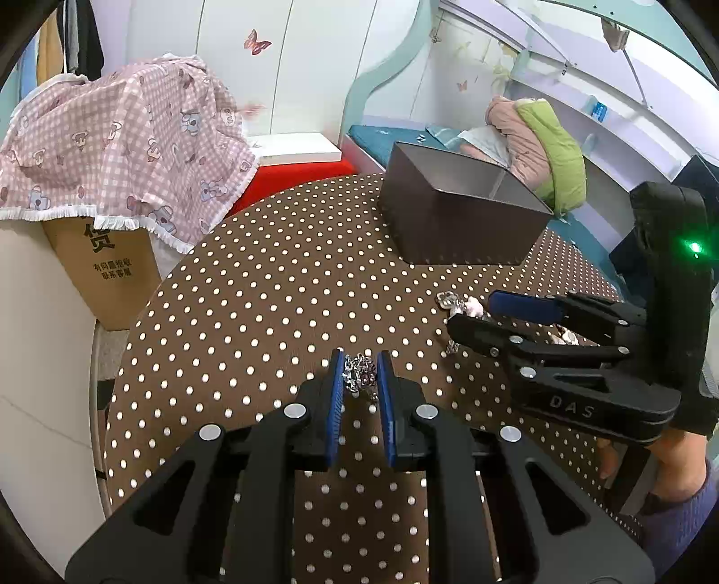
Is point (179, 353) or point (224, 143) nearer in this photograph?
point (179, 353)

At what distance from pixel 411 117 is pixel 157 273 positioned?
1521mm

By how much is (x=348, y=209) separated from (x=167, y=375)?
0.21 m

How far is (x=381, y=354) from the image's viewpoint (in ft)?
0.39

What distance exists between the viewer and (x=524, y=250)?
0.24m

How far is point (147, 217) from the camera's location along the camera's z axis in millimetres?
490

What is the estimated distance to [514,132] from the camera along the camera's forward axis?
1.04 metres

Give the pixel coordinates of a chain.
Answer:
(358, 376)

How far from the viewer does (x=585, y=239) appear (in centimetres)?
110.7

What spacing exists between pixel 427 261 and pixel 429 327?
0.06 meters

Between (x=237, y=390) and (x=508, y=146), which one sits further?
(x=508, y=146)

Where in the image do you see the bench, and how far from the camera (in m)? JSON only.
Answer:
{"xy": [252, 288], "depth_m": 0.172}

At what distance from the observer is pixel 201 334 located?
0.467 feet

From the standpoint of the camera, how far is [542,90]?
113.5 cm

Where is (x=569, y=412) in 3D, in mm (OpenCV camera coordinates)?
(84, 50, 79)

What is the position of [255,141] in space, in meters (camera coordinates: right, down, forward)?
(-0.487, -0.690, 1.091)

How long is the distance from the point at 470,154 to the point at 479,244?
133.8 centimetres

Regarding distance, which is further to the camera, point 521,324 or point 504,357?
point 521,324

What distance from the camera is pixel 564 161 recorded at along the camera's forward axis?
94.6 cm
